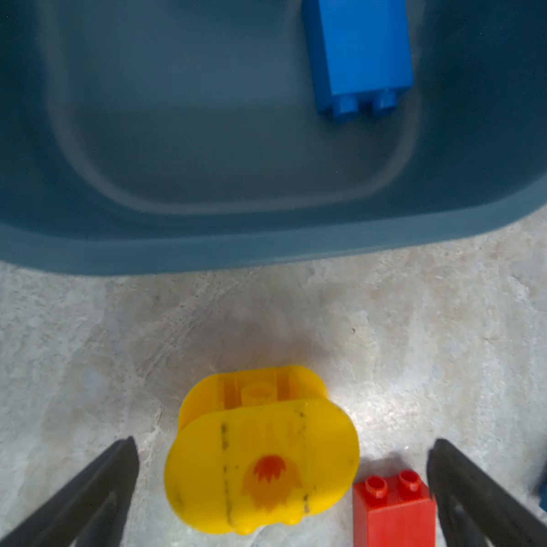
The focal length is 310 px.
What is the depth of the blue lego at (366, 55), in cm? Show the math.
Actual size: about 3.5 cm
Edge pixels: (310, 62), (409, 50)
Apparent size = sqrt((409 - 310)^2 + (62 - 50)^2) = 100 px
Distance from the camera = focal length * actual size / apparent size = 310 * 3.5 / 100 = 10.8 cm
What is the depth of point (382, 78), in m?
0.107
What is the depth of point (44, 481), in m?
0.116
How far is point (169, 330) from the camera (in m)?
0.120
